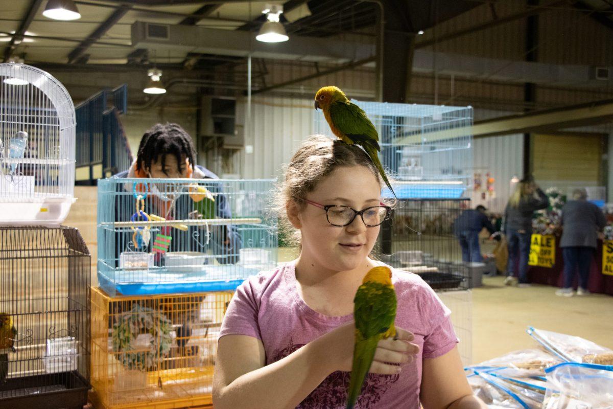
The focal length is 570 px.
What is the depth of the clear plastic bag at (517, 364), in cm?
181.3
